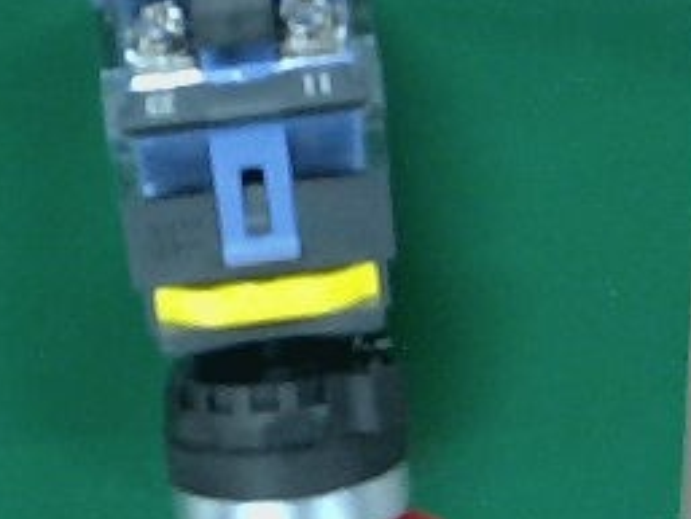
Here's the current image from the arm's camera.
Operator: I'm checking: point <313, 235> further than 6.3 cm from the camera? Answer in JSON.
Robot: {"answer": true}
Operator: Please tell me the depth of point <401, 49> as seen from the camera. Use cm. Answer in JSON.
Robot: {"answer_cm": 16.1}
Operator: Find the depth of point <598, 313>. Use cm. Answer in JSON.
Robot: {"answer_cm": 16.8}
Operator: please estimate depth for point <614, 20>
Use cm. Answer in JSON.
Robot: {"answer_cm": 16.2}
